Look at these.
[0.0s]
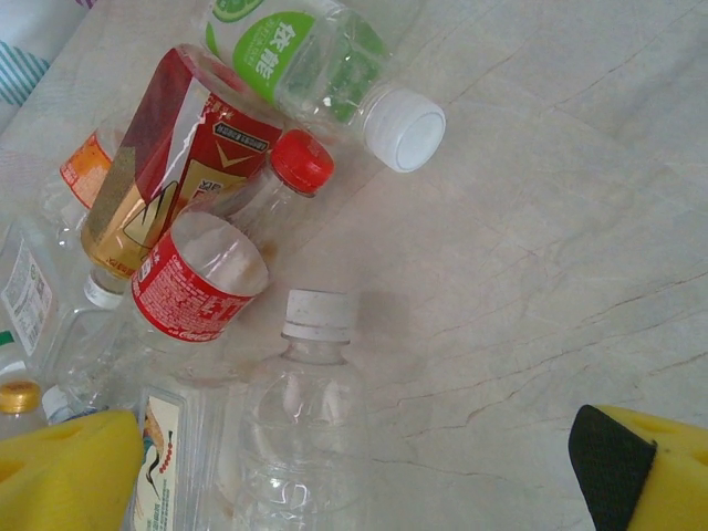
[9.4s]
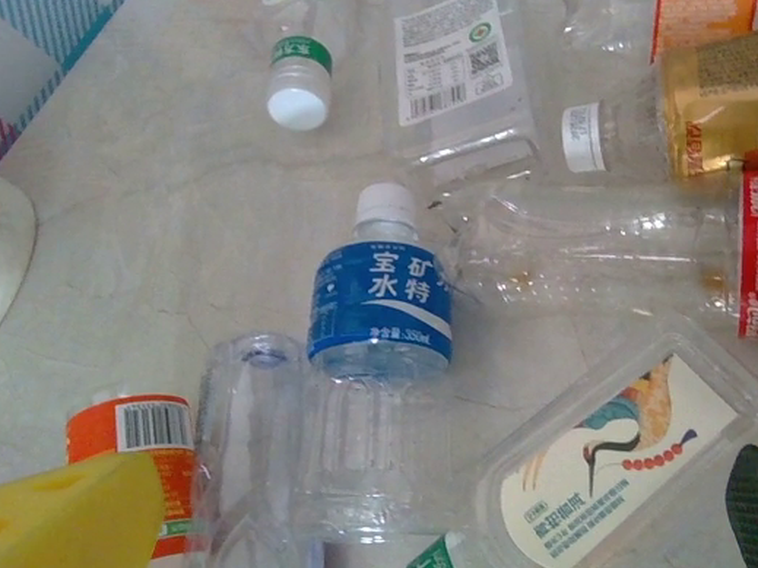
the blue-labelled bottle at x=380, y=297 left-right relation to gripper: left
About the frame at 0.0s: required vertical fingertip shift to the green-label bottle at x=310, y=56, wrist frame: up: 2.8 inches
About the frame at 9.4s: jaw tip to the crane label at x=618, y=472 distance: 4.0 inches
